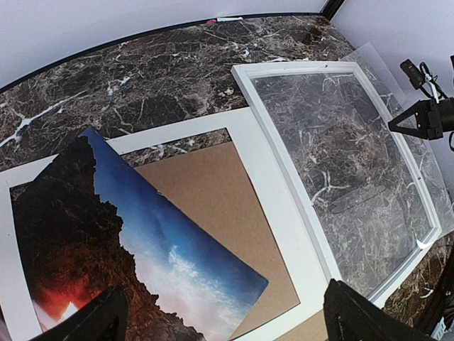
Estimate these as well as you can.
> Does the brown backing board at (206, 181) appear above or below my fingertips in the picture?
Above.
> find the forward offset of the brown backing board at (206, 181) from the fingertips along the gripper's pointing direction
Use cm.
20.3 centimetres.
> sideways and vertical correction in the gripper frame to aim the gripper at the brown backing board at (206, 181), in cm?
2.2 centimetres to the left, 4.4 centimetres down.
